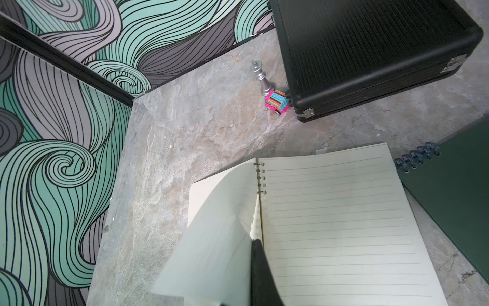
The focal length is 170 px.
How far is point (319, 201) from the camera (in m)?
0.250
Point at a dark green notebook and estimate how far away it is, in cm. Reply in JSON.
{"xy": [447, 183], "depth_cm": 20.0}
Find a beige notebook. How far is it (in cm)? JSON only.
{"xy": [335, 226], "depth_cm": 23.2}
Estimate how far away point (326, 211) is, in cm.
24.2
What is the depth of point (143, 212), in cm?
39.7
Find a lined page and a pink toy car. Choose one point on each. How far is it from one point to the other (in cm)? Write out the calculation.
Lined page: pixel (345, 250), depth ≈ 21.8 cm
Pink toy car: pixel (277, 102), depth ≈ 29.9 cm
Offset in the image plane ≈ 20.9 cm
Depth offset = 29.9 - 21.8 = 8.1 cm
Total distance = sqrt(offset in the image plane^2 + depth offset^2) = sqrt(20.9^2 + 8.1^2) = 22.4 cm
